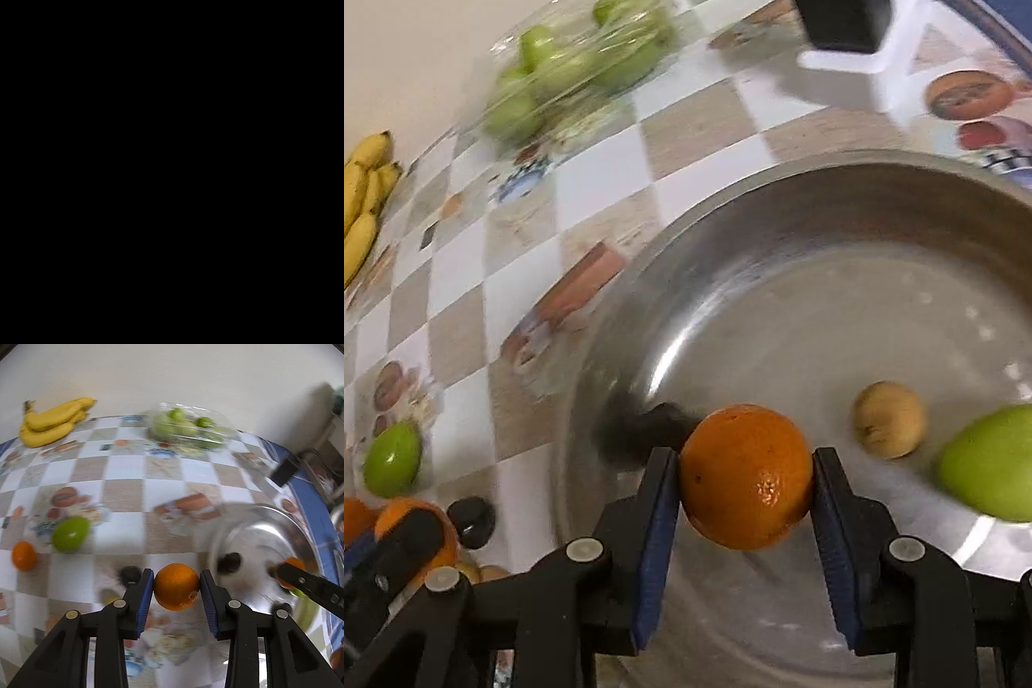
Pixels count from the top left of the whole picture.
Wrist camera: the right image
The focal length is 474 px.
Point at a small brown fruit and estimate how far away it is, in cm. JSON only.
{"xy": [888, 418], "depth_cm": 14.6}
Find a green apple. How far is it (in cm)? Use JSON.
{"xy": [1017, 463], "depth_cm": 11.8}
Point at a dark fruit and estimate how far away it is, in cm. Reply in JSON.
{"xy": [657, 424], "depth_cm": 17.8}
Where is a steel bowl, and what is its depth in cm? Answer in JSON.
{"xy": [896, 180], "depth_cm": 17.1}
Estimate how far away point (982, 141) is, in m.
0.189
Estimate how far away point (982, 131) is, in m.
0.191
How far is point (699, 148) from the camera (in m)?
0.247
